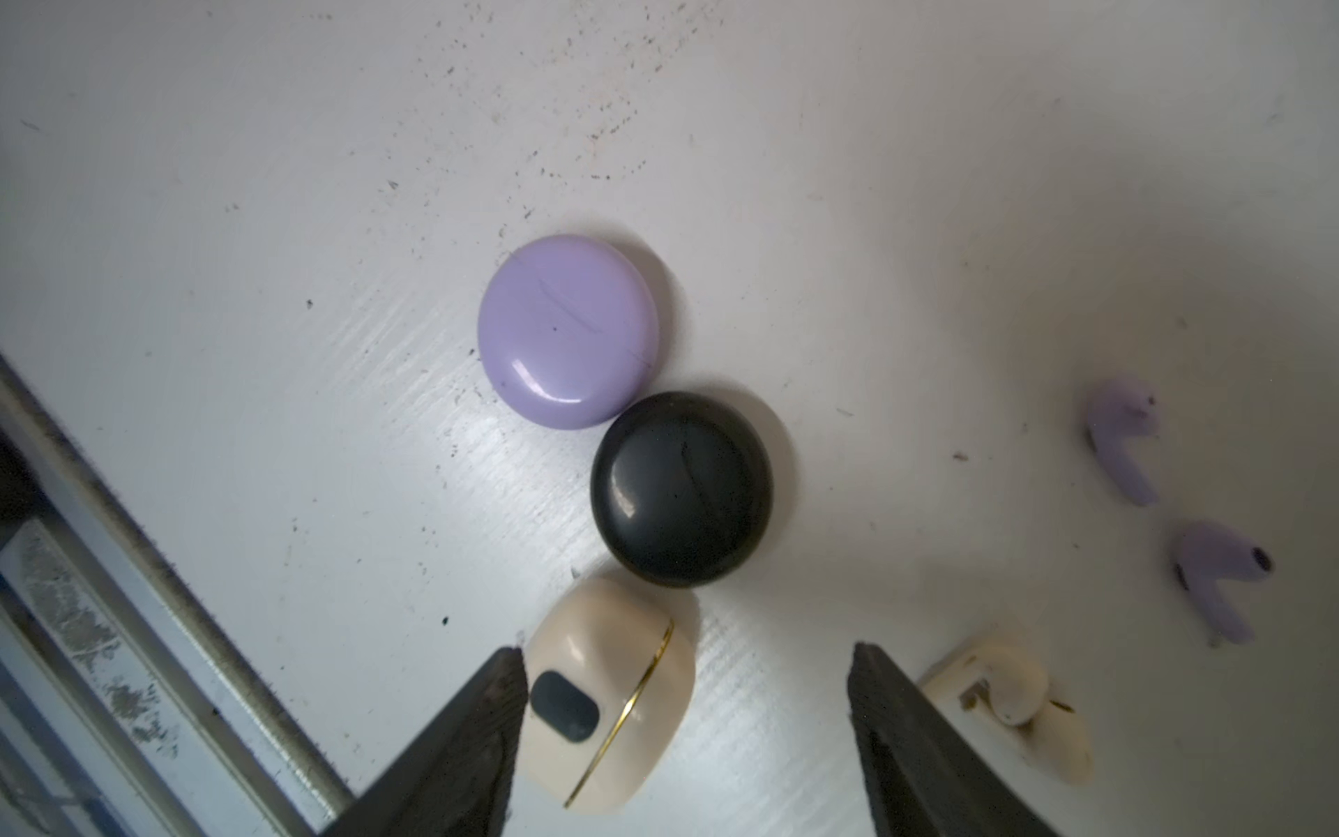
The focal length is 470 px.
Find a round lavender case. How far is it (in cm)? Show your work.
Pixel: (569, 333)
Endpoints: (478, 332), (657, 332)
Apparent size = 657 - 478 = 179 px
True size: about 4.7 cm
Distance from the camera = focal length * true size / apparent size = 470 * 4.7 / 179 = 12.3 cm
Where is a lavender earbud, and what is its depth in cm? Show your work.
Pixel: (1215, 556)
Endpoints: (1207, 620), (1232, 530)
Apparent size = sqrt((1232 - 1207)^2 + (620 - 530)^2) = 93 px
True size: about 2.5 cm
Distance from the camera = focal length * true size / apparent size = 470 * 2.5 / 93 = 12.6 cm
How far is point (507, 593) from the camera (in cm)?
14.4
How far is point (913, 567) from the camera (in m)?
0.134
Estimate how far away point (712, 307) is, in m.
0.137
